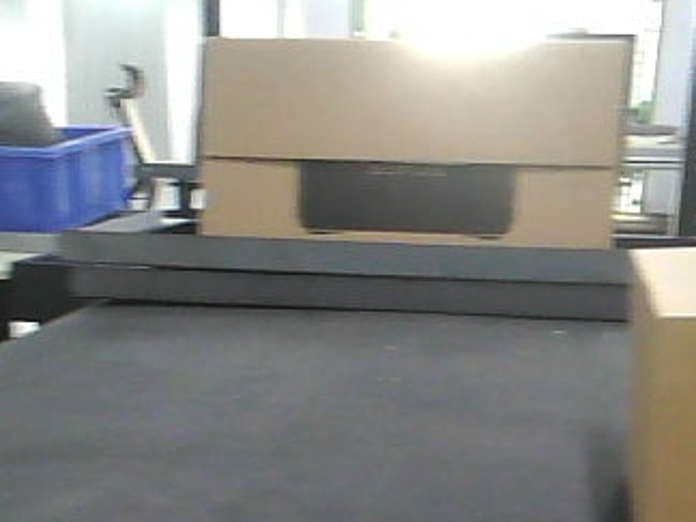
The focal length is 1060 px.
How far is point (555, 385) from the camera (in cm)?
90.6
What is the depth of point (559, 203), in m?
1.150
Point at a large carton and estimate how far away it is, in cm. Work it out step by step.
Location: (336, 136)
Endpoints: (203, 143), (621, 143)
Apparent span = 621 - 203 = 418 px
Real span ≈ 46.0 cm
Depth = focal length · real span / apparent span = 1060 · 46.0 / 418 = 116.7 cm
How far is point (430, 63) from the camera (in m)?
1.127
